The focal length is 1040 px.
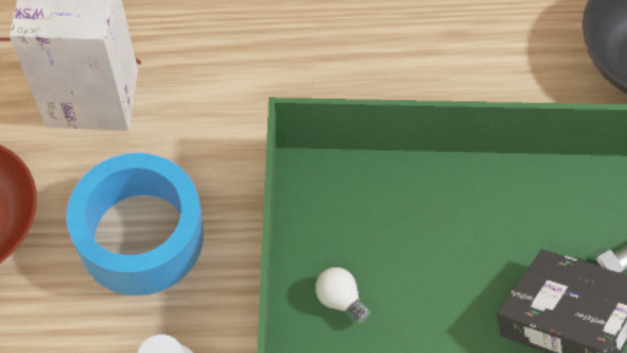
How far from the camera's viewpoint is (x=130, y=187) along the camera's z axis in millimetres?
846

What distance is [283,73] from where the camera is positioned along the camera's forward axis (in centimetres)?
92.2

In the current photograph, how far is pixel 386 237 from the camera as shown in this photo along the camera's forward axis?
0.844 meters

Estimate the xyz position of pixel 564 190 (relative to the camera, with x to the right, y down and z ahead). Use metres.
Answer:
(0.206, 0.011, 0.868)

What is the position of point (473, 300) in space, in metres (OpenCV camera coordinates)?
(0.125, 0.097, 0.821)

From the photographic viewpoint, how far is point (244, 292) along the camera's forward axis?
32.38 inches

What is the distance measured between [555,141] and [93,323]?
40.3 centimetres

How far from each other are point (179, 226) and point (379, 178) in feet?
0.584

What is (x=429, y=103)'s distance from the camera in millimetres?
821

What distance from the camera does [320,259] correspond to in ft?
2.736

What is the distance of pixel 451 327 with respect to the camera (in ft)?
2.656

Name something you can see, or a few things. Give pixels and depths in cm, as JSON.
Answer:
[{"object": "bulb", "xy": [340, 292], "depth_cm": 79.1}, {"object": "box", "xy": [574, 310], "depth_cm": 76.3}]

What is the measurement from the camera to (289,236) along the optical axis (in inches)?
33.19
